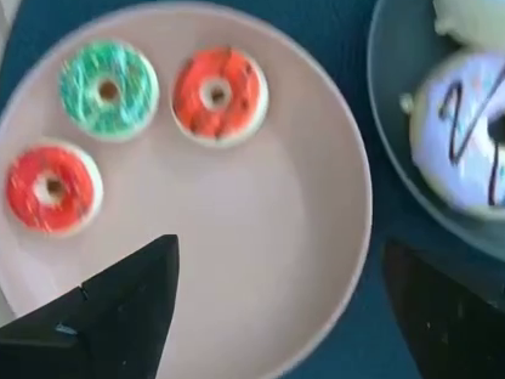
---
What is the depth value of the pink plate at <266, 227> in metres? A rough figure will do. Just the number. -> 0.21
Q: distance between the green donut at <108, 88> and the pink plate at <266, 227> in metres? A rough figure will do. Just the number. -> 0.11
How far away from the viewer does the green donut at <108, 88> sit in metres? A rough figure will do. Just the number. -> 0.20
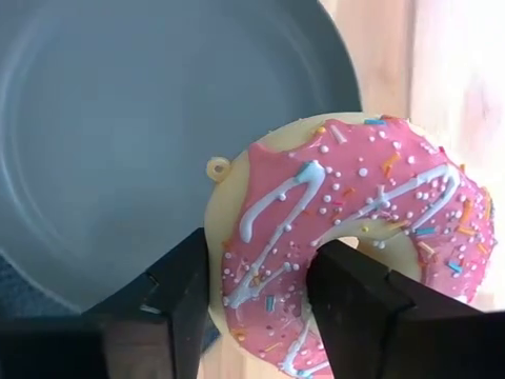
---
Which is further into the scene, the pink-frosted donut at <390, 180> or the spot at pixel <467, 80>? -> spot at pixel <467, 80>
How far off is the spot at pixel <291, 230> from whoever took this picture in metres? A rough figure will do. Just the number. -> 0.09
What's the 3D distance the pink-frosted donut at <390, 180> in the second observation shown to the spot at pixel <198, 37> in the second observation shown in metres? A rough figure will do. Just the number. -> 0.14
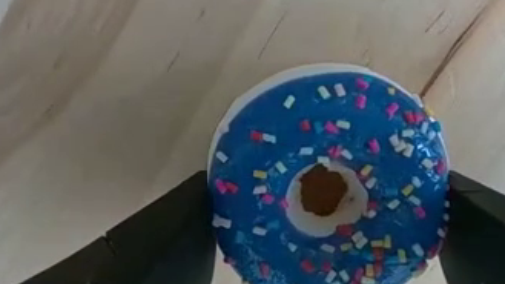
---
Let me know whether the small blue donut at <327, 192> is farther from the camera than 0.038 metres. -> Yep
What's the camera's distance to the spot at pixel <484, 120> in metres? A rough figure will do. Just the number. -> 0.10
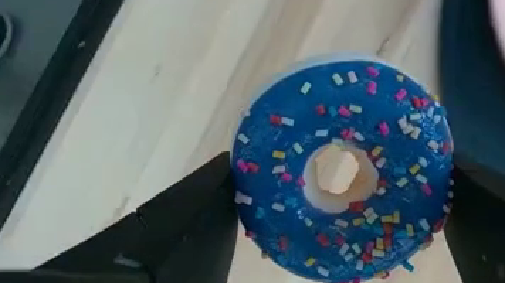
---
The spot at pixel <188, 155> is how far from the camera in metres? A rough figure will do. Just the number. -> 0.24
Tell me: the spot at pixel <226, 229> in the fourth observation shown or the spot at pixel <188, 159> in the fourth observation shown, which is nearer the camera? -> spot at pixel <226, 229> in the fourth observation shown
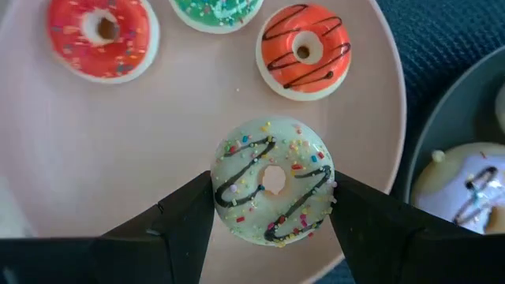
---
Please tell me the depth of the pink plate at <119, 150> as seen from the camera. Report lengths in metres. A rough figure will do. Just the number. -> 0.14
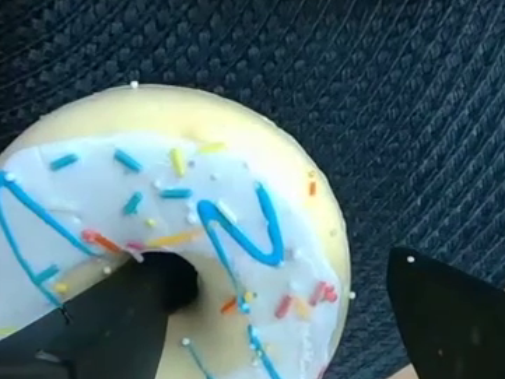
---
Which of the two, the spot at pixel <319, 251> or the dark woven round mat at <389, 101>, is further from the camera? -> dark woven round mat at <389, 101>
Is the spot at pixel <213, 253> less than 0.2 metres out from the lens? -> Yep
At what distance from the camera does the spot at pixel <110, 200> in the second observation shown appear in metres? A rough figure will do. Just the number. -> 0.18
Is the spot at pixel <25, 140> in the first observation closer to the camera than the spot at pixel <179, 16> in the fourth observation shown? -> Yep
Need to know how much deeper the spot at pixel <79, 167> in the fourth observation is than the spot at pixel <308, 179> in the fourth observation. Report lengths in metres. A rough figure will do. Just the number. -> 0.15
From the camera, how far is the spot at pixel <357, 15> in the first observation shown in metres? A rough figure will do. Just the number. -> 0.21
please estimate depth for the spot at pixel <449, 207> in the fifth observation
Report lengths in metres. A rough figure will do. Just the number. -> 0.13
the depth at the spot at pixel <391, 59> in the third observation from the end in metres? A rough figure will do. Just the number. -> 0.22
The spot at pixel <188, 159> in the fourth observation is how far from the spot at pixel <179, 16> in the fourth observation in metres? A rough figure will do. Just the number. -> 0.07
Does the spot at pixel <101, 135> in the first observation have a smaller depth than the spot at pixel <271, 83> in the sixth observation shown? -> Nope
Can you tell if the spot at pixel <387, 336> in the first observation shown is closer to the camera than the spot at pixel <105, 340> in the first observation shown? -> Nope
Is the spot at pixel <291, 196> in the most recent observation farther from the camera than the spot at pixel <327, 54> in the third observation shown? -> Nope
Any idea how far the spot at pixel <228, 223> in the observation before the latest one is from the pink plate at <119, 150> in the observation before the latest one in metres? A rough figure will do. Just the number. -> 0.08
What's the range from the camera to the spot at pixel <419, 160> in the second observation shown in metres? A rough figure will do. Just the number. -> 0.09
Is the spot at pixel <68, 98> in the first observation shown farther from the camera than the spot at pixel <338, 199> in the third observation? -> Yep
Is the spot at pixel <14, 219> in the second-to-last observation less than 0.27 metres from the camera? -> Yep
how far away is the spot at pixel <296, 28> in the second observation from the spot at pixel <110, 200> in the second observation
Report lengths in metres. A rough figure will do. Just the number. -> 0.14
